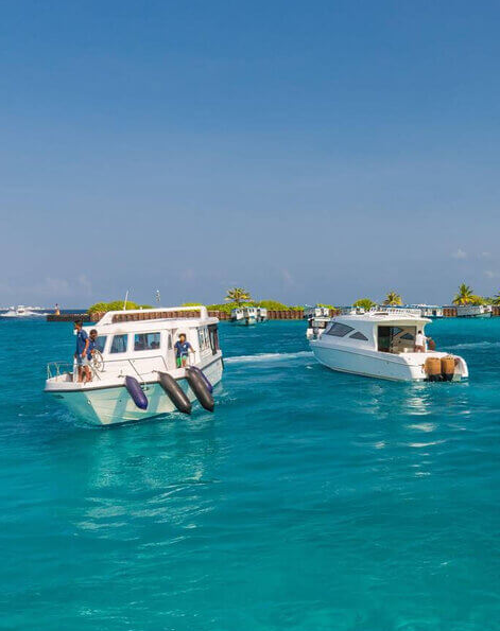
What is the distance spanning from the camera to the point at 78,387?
1660cm

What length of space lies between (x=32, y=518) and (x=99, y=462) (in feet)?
12.2

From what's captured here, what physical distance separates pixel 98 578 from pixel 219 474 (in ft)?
16.8

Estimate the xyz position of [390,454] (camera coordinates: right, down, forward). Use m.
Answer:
(3.95, 3.92, 14.60)

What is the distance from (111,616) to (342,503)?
5.33m

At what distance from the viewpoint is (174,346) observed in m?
20.8

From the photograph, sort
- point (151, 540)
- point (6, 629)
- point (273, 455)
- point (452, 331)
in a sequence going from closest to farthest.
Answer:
point (6, 629), point (151, 540), point (273, 455), point (452, 331)

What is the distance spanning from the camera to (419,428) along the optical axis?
691 inches

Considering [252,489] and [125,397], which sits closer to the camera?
[252,489]

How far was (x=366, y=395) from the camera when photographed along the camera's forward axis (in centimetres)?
2412

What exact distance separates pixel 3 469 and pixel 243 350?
35.9 meters

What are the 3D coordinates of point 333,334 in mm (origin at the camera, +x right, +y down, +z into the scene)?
(5168, 1191, 31957)

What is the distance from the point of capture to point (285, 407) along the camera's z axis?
21726mm

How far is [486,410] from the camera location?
66.5ft

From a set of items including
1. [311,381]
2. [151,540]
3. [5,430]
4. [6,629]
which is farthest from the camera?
[311,381]

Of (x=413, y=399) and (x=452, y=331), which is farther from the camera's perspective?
(x=452, y=331)

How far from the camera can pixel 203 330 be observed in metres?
24.7

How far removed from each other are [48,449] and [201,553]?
28.6 feet

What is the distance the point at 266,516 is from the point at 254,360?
1181 inches

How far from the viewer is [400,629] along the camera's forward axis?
6927 millimetres

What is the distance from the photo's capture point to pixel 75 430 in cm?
1821

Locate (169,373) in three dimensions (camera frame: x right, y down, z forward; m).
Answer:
(-2.87, 2.09, 18.47)
